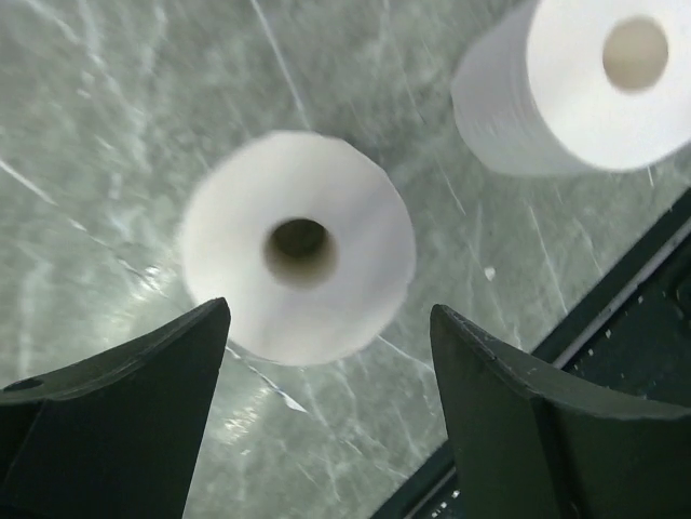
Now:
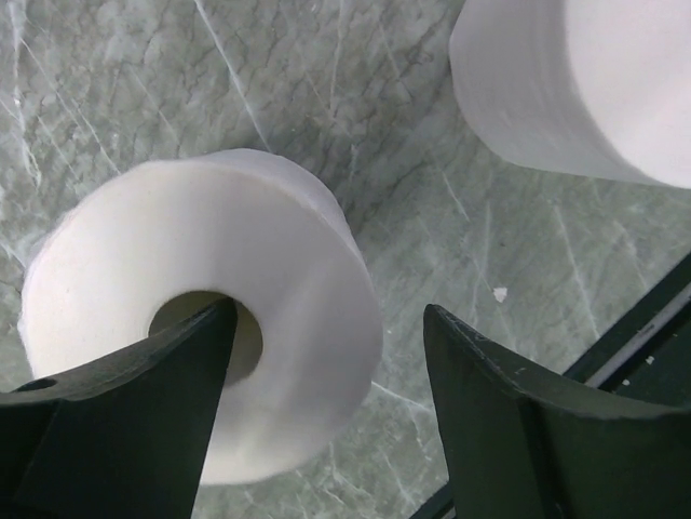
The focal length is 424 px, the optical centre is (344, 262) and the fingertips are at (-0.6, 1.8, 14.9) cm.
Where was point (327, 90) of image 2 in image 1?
[364, 114]
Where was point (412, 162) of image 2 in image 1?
[424, 168]
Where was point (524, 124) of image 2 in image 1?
[503, 137]
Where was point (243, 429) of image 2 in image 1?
[319, 324]
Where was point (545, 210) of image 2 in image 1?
[522, 208]
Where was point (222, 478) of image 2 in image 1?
[295, 365]
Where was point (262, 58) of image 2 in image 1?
[319, 90]
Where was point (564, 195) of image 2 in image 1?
[535, 198]
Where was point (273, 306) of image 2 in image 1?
[347, 234]
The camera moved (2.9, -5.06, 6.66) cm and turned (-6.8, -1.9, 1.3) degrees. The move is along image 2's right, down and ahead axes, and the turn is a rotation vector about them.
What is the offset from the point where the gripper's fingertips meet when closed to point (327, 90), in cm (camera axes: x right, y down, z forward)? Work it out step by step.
Same point in image 1: (364, 114)
Lens distortion: small
Without the rotation = (364, 114) rotated by (6.8, 1.9, -1.3) degrees = (375, 54)
Disparity in x = 375 − 327 = 48 px
Pixels from centre = 375 − 344 = 31 px
Depth = (focal length × move right − pixels from centre × move ahead) / disparity = (424 × 2.9 − 31 × 6.66) / 48 = (1229.6 − 206.46) / 48 = 1023.14 / 48 = 21.3 cm
Right of the camera = (x − centre x) × depth / focal length = (327 − 344) × 21.3 / 424 = -0.9 cm
Down from the camera = (y − centre y) × depth / focal length = (90 − 262) × 21.3 / 424 = -8.6 cm
Offset = (right, down, depth) − fingertips = (-0.9, -8.6, 21.3) − (-0.6, 1.8, 14.9) = (-0.3, -10.4, 6.4) cm
Between the fingers? no
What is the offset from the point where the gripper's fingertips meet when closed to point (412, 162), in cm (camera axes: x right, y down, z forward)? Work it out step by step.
Same point in image 1: (424, 168)
Lens distortion: small
Without the rotation = (424, 168) rotated by (6.8, 1.9, -1.3) degrees = (439, 111)
Disparity in y = 111 − 162 = -51 px
Pixels from centre = 111 − 262 = -151 px
Depth = (focal length × move down − pixels from centre × move ahead) / disparity = (424 × (-5.06) − (-151) × 6.66) / (-51) = (-2145.44 − (-1005.66)) / (-51) = -1139.78 / (-51) = 22.3 cm
Right of the camera = (x − centre x) × depth / focal length = (412 − 344) × 22.3 / 424 = 3.6 cm
Down from the camera = (y − centre y) × depth / focal length = (162 − 262) × 22.3 / 424 = -5.3 cm
Offset = (right, down, depth) − fingertips = (3.6, -5.3, 22.3) − (-0.6, 1.8, 14.9) = (4.2, -7.1, 7.4) cm
Between the fingers? no
